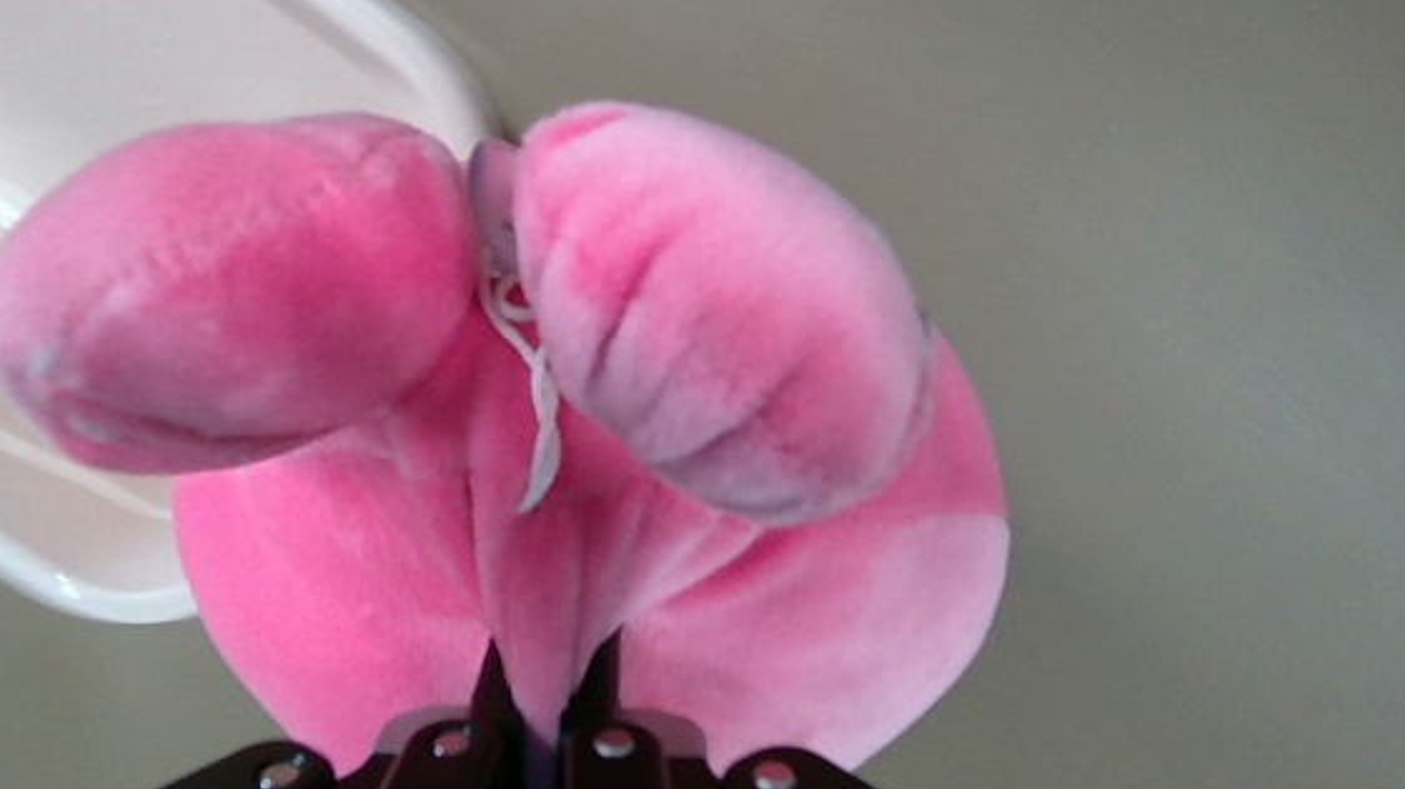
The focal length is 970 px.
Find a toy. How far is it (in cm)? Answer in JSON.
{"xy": [672, 344], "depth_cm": 14.0}
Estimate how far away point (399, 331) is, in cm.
15.2
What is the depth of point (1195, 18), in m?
0.40
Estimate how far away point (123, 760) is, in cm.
52.4
